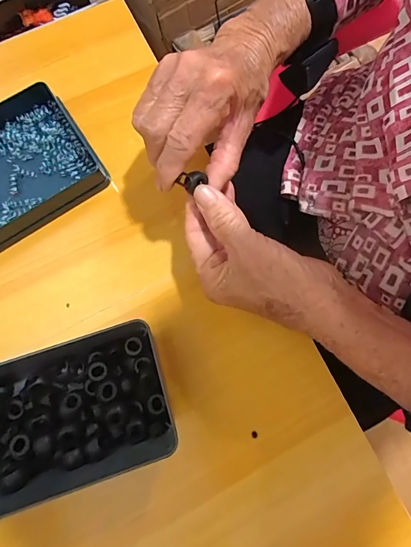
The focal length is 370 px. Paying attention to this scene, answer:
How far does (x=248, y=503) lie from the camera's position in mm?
302

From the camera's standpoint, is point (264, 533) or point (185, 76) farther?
point (264, 533)

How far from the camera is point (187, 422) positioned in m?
0.31

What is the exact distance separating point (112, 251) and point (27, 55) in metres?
0.22

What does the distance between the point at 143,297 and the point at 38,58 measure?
0.869 feet

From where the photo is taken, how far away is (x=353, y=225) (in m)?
0.34

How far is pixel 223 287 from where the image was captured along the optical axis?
0.25 meters

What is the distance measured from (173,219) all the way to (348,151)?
180 mm

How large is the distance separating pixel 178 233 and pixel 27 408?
175 millimetres

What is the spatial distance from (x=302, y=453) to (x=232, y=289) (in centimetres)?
15.1

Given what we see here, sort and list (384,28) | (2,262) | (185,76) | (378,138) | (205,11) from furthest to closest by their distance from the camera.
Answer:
(205,11) > (384,28) > (2,262) > (378,138) > (185,76)

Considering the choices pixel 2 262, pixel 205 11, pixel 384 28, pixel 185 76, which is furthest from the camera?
pixel 205 11

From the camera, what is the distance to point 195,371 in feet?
1.05

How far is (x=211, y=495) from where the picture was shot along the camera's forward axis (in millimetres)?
305

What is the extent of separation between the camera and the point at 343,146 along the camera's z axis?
13.28 inches

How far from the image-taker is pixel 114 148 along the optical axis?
33.8 centimetres

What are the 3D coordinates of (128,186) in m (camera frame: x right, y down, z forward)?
(-0.071, -0.083, 0.333)

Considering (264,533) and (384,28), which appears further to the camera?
(384,28)

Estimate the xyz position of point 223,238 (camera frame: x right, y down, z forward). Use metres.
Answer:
(0.012, -0.026, 0.246)

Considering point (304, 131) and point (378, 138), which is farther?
point (304, 131)

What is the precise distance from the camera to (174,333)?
0.32m

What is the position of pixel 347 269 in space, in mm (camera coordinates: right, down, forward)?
(140, -6, 356)

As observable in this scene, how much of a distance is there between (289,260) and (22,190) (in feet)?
0.82
